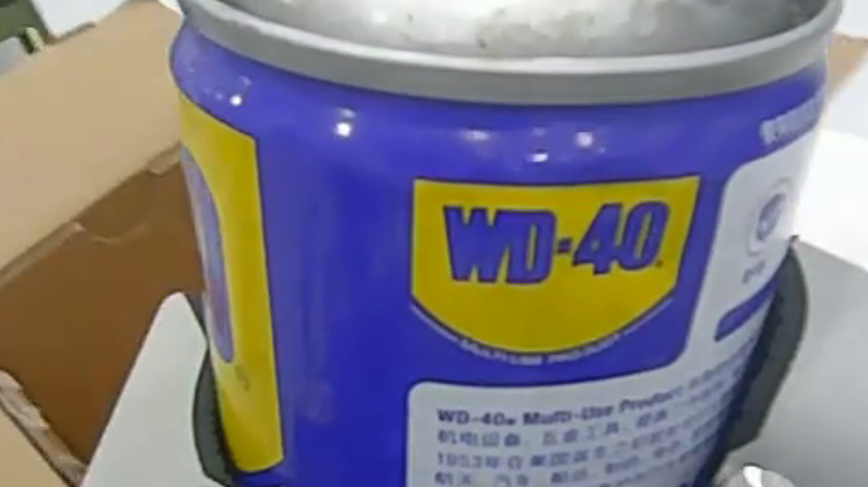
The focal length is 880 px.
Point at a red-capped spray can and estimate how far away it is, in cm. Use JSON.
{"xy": [508, 138], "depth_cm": 6.5}
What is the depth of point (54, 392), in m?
0.497
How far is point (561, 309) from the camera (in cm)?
7.3
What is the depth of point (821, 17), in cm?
7.1
